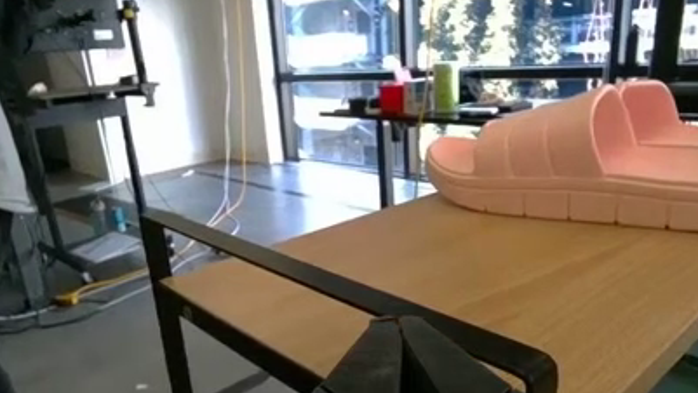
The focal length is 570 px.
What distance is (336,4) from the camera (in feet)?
12.884

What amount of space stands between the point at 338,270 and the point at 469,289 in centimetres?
6.1

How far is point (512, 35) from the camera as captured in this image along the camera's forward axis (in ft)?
11.120

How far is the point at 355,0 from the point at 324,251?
379.5 cm

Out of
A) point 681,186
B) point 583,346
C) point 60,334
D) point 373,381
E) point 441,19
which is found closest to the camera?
point 373,381

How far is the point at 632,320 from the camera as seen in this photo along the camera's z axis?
0.646 ft

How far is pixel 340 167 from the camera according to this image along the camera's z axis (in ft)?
13.159

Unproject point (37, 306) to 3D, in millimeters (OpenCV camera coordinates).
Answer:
(-1378, 488, 2432)

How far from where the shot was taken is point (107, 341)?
6.648 feet

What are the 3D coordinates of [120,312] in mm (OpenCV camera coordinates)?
(-942, 478, 2278)

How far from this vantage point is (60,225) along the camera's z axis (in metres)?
3.068

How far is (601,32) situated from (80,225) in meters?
3.041

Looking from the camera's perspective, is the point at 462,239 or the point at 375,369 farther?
the point at 462,239

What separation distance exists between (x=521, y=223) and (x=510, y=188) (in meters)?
0.020

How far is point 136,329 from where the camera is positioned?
2.125 m

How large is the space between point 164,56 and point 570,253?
423.9 cm

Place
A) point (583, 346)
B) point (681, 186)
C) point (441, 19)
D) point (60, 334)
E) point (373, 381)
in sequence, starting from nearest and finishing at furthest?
point (373, 381)
point (583, 346)
point (681, 186)
point (60, 334)
point (441, 19)

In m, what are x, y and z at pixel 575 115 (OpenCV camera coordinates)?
(0.117, -0.041, 0.296)

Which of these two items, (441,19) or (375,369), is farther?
(441,19)

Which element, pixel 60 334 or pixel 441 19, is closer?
pixel 60 334

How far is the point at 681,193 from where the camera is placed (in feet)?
0.889

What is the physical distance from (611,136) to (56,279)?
9.298 ft

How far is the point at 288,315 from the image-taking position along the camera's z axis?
216 millimetres
